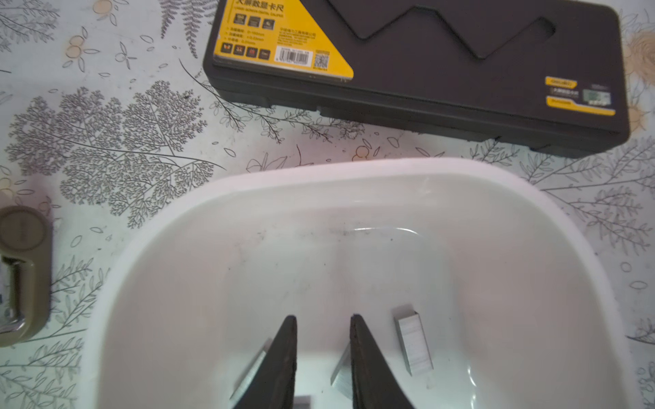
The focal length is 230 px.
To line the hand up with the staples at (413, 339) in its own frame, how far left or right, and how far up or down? Right 5.0 cm, down 3.3 cm
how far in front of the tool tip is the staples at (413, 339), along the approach Approximately 1.7 cm
